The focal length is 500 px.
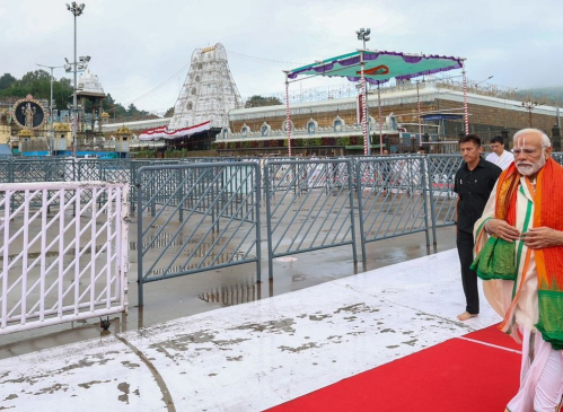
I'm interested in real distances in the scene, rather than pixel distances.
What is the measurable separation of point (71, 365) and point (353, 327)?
2173 mm

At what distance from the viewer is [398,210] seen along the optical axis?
7851 mm

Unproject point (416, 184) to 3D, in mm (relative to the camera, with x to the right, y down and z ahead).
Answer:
(2209, -350, 8017)

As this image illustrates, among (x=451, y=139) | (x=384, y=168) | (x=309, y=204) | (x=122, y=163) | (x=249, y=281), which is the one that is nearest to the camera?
(x=249, y=281)

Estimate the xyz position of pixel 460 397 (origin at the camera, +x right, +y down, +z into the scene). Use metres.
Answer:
(1.05, 1.12, 2.84)

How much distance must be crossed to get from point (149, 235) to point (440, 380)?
22.9 feet

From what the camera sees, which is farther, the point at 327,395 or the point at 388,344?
the point at 388,344

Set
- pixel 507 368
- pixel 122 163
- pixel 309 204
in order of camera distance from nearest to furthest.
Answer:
pixel 507 368 → pixel 309 204 → pixel 122 163

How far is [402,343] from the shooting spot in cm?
376

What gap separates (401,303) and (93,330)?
2.84m

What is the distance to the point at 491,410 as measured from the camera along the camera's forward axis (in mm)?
2685

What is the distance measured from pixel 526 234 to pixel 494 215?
305mm

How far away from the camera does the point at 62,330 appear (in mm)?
4249

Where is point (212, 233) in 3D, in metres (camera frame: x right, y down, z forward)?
(-1.26, 0.50, 9.15)

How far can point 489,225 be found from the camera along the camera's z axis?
261cm

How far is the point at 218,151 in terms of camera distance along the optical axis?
4680cm

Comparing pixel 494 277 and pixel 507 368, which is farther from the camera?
pixel 507 368

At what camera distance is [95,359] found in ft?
11.7

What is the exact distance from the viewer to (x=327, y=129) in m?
40.0

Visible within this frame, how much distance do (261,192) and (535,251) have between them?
12.6 feet

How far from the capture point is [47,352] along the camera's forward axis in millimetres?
3715

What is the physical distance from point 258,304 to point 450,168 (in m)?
5.58

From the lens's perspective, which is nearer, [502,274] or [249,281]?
[502,274]
